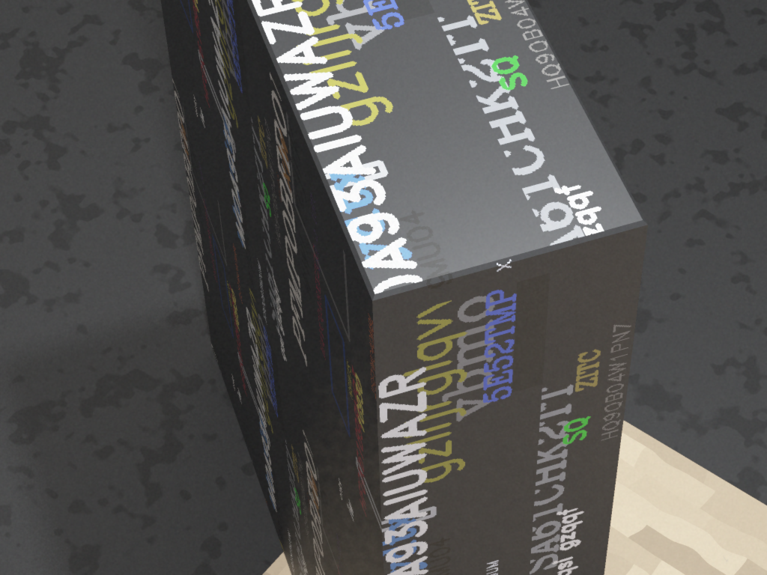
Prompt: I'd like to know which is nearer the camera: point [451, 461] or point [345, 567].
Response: It's point [451, 461].

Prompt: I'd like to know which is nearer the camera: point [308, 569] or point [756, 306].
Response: It's point [308, 569].

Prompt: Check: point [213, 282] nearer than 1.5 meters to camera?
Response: yes

